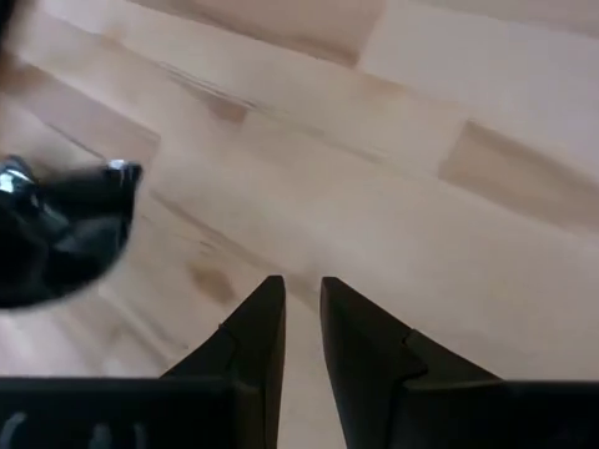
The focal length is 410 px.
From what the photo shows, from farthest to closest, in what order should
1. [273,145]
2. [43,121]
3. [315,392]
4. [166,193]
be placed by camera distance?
[43,121] > [166,193] > [273,145] > [315,392]

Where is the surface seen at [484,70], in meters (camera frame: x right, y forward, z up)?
(0.091, 0.206, 0.076)

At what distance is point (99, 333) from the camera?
30.4 cm

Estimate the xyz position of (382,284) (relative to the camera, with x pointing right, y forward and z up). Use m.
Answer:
(0.043, 0.214, -0.032)

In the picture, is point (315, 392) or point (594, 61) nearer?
point (594, 61)

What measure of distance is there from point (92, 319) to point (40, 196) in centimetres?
14.8

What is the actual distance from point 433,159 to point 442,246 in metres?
0.045

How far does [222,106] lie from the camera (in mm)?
279

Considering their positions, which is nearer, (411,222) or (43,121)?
(411,222)

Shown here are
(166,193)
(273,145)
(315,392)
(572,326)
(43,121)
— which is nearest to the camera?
(572,326)

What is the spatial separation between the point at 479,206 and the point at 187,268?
7.22 inches

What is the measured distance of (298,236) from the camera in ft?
0.786

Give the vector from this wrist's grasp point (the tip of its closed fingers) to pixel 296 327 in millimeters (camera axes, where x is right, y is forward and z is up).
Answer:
(-4, 123, -39)

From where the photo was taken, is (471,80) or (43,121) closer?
(471,80)

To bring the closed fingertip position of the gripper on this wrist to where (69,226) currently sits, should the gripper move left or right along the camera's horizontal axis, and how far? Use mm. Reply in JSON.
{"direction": "left", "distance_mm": 119}

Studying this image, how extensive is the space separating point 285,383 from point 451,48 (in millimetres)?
203

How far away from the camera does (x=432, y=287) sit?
0.668 ft

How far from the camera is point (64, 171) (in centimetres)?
35.3

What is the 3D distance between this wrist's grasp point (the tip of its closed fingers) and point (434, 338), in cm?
11.5

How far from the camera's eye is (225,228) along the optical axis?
0.264 m

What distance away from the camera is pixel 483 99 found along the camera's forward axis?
20.5 cm

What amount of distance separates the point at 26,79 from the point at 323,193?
1.211 feet

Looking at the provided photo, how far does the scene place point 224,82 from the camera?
28.1 cm

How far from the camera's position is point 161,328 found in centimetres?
27.7

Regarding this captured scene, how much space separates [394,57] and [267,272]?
0.142 m

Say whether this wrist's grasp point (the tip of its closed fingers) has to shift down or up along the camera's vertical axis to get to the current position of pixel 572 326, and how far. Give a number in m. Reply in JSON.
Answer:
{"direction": "down", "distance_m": 0.023}

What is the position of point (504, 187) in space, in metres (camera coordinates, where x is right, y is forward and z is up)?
(0.096, 0.196, 0.017)
